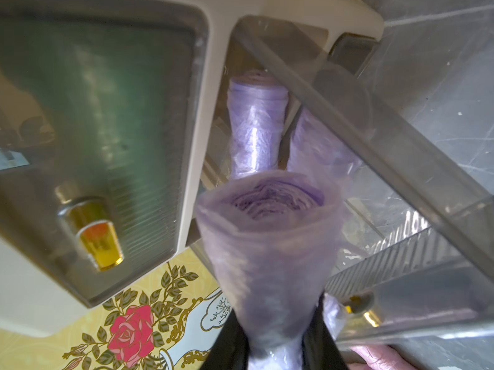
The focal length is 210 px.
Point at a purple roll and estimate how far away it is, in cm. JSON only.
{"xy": [258, 97], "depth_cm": 11.8}
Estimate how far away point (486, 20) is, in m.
0.134
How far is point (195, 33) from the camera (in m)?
0.065
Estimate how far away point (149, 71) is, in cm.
6.6
